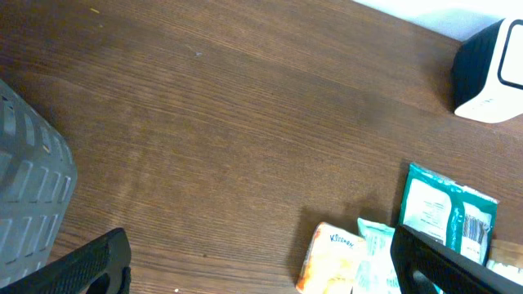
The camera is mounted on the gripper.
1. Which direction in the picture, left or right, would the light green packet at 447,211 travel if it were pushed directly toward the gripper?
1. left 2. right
1
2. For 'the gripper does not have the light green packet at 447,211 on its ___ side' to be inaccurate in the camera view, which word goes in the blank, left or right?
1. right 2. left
1
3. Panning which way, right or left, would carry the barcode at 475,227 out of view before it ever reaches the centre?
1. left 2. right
1
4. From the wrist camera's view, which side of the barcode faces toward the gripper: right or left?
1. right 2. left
2
